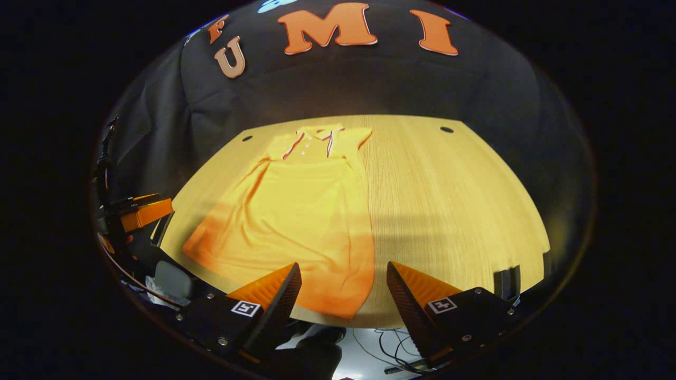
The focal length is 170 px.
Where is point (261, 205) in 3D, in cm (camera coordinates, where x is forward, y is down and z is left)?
(31.2, 2.3, 15.3)

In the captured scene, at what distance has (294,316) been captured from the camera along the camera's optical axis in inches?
6.24

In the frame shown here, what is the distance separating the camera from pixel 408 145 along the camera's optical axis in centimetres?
42.1

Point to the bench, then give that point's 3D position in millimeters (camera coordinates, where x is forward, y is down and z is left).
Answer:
(449, 200), at (261, 12, -201)

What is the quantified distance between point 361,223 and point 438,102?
659 millimetres

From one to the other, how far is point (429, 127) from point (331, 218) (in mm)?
524

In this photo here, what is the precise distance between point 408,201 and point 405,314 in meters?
0.228

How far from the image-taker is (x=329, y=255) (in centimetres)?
22.5

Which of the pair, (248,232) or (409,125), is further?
(409,125)

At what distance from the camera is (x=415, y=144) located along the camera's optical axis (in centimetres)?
42.2

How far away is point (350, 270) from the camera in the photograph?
0.671ft

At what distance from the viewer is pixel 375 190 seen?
31.0 cm

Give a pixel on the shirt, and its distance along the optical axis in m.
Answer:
[301,222], 0.274 m

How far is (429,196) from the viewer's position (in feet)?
0.909

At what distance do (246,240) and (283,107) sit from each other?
689 millimetres

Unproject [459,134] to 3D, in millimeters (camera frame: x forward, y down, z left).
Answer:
(451, -240, -425)

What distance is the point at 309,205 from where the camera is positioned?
11.87 inches

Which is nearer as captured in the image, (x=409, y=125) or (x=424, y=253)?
(x=424, y=253)

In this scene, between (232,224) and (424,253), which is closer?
(424,253)
